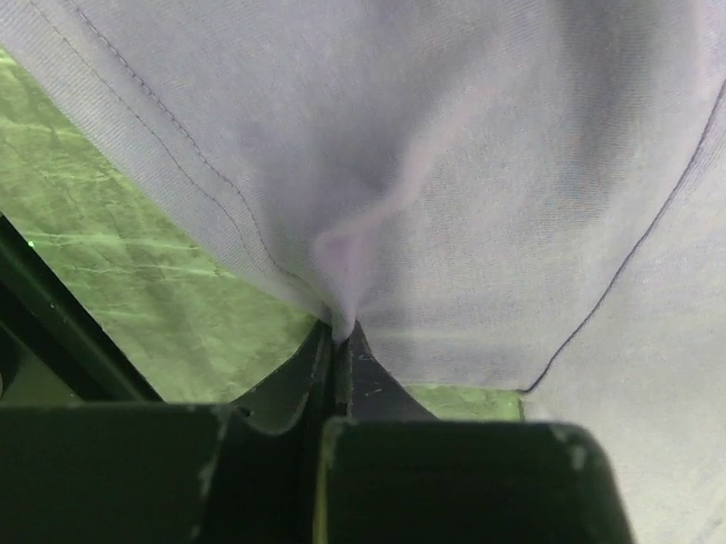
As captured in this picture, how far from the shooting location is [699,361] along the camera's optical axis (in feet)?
0.55

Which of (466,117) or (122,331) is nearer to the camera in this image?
(466,117)

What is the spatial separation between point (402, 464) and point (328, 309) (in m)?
0.11

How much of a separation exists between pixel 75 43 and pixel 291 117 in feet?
0.16

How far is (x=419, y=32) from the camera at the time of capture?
0.10 meters

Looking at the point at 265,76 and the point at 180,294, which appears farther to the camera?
the point at 180,294

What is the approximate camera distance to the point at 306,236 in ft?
0.42

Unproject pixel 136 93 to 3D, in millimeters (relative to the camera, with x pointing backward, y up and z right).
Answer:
(-105, 42, -53)

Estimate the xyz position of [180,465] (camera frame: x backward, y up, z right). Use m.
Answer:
(-0.031, -0.014, -0.013)

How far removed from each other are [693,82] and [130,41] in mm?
128

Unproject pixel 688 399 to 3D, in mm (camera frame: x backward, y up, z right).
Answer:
(-183, -52, 132)

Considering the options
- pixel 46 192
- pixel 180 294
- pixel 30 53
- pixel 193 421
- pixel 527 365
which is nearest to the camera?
pixel 193 421

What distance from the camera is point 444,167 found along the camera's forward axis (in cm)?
11.9

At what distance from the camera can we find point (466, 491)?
0.099 ft

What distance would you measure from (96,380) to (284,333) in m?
0.07

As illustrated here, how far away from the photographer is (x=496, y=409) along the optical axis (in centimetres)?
18.5

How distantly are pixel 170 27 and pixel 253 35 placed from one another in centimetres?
1.7

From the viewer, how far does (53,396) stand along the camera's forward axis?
0.15 metres

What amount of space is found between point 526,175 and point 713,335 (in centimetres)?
10.2

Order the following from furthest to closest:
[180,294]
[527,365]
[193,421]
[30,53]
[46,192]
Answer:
[527,365], [180,294], [46,192], [30,53], [193,421]

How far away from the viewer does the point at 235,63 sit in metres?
0.10

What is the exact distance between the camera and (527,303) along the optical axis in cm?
14.9
